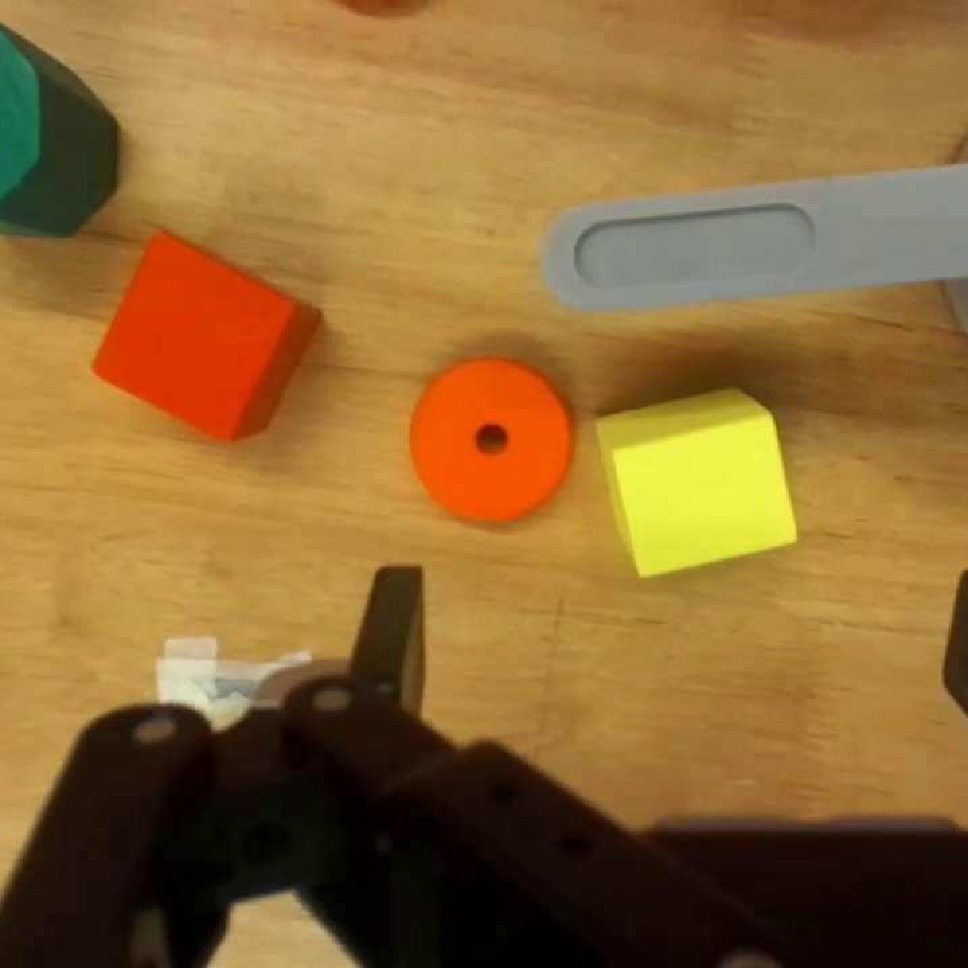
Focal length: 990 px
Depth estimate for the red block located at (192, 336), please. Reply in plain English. Seen from the camera, the red block located at (192, 336) lies at a depth of 0.198 m.
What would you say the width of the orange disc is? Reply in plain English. For the orange disc, the width is 0.037 m.
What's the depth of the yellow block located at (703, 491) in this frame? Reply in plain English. The picture puts the yellow block located at (703, 491) at a depth of 0.203 m.
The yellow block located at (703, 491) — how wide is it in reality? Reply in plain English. The yellow block located at (703, 491) is roughly 0.036 m across.
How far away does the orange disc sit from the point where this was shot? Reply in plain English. From the lens, the orange disc is about 0.220 m away.
